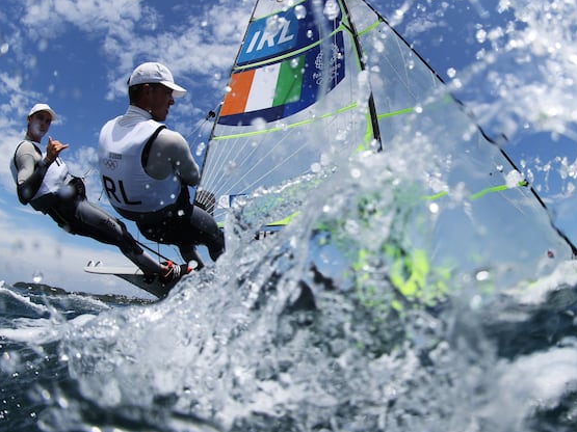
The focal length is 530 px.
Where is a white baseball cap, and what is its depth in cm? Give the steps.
Pixel: (155, 77)
Edge pixels: (134, 70), (185, 88)
Size in pixels = √((185 - 134)² + (88 - 70)²) = 54 px
Physical size ≈ 28.8 cm
Distance from the camera = focal length · physical size / size in pixels = 530 · 28.8 / 54 = 282.7 cm
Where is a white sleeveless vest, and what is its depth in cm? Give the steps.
Pixel: (131, 168)
Edge pixels: (112, 119), (150, 212)
Size in pixels = √((150 - 112)² + (212 - 119)²) = 100 px
Physical size ≈ 50.7 cm
Distance from the camera = focal length · physical size / size in pixels = 530 · 50.7 / 100 = 268.7 cm
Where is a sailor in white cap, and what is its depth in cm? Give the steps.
Pixel: (156, 169)
Edge pixels: (131, 74), (187, 271)
Size in pixels = √((187 - 131)² + (271 - 74)²) = 205 px
Physical size ≈ 106.2 cm
Distance from the camera = focal length · physical size / size in pixels = 530 · 106.2 / 205 = 274.6 cm
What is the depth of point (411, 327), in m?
1.781
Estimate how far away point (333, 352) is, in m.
1.781
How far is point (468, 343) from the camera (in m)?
1.732
